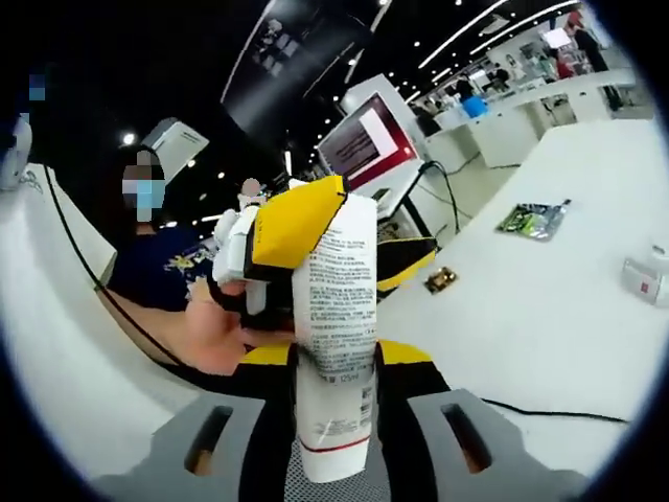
**Question:** Which one is more in the foreground, the surface at (277, 252) or the surface at (485, 237)?
**Answer:** The surface at (277, 252).

**Question:** camera to the surface at (420, 398) distance pls
**Answer:** Roughly 53 millimeters.

**Question:** For this image, is the camera closer to the surface at (505, 136) or not, when compared with the surface at (511, 204)?
**Answer:** No.

**Question:** What's the distance from my viewpoint to the surface at (478, 100)?
**Answer:** Roughly 1955 millimeters.

**Question:** How much distance separates the camera from the surface at (526, 234)?
**Answer:** Roughly 317 millimeters.

